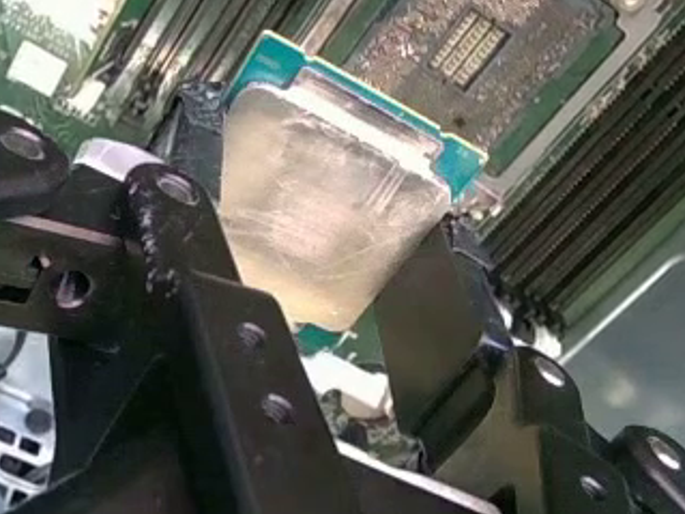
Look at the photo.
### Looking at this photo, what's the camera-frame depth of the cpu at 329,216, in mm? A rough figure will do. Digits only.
149

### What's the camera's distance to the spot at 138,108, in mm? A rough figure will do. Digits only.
228

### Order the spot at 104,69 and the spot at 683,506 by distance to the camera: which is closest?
spot at 683,506

